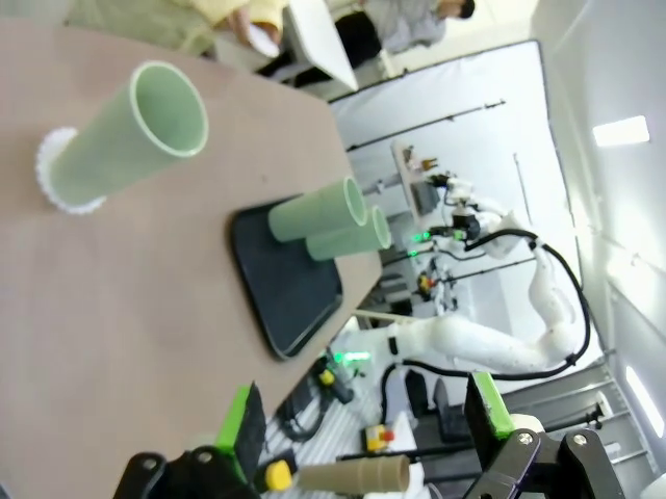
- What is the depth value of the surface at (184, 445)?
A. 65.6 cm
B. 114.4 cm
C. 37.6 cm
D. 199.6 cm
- C
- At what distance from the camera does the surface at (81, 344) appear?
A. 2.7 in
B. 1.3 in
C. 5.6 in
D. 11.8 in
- D
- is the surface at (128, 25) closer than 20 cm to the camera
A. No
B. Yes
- A
